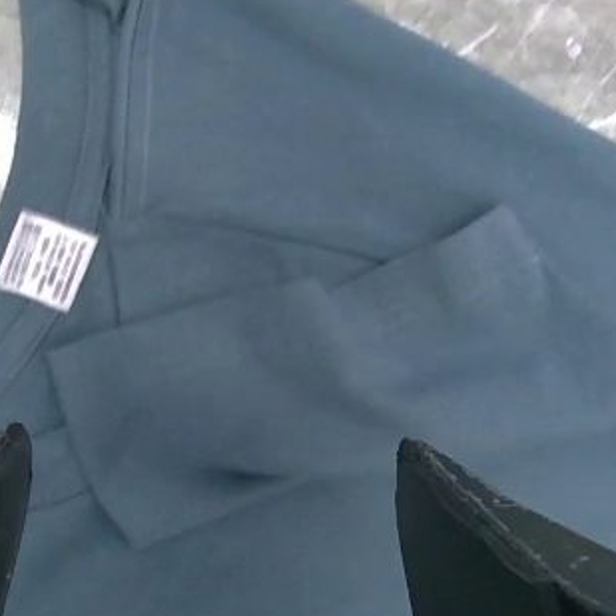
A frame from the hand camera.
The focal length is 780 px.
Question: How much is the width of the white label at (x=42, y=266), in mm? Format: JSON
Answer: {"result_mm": 26}

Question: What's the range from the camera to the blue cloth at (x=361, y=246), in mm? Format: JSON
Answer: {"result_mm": 283}

